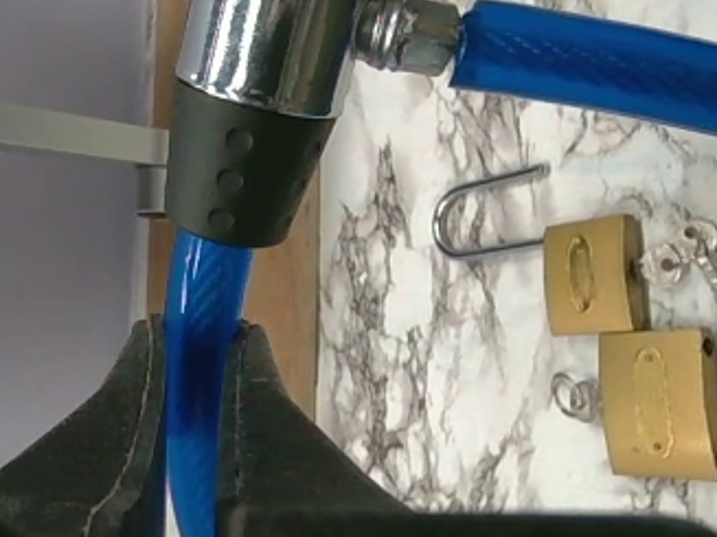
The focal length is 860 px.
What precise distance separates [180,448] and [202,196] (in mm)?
40

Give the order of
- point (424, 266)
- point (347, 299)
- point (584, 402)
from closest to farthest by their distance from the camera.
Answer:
1. point (584, 402)
2. point (424, 266)
3. point (347, 299)

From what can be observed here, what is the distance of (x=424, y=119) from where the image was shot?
543mm

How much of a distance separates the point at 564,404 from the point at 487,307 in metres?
0.070

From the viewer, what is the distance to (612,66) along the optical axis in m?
0.118

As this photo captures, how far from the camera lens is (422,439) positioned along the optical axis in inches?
20.93

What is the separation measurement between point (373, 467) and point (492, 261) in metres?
0.158

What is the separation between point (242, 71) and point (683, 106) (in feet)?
0.195

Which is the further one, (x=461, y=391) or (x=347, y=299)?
(x=347, y=299)

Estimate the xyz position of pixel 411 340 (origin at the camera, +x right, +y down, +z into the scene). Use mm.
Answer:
(31, 44, 543)

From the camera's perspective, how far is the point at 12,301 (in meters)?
0.725

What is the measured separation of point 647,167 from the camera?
0.437 m

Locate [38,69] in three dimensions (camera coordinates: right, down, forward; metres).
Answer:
(-0.293, -0.183, 0.753)

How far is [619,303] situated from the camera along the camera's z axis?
428mm

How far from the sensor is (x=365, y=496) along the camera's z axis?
0.081 meters

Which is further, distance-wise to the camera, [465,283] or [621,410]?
[465,283]

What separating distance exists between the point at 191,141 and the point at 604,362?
350mm

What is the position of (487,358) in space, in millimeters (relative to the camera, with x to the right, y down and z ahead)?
(71, 50, 499)

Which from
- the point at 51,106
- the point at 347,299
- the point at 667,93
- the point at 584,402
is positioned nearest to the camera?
the point at 667,93

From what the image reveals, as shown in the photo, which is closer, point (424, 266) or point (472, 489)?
point (472, 489)

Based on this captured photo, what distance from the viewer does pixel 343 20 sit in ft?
0.366

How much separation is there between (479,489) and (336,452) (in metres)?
0.427

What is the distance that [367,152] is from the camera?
22.83 inches
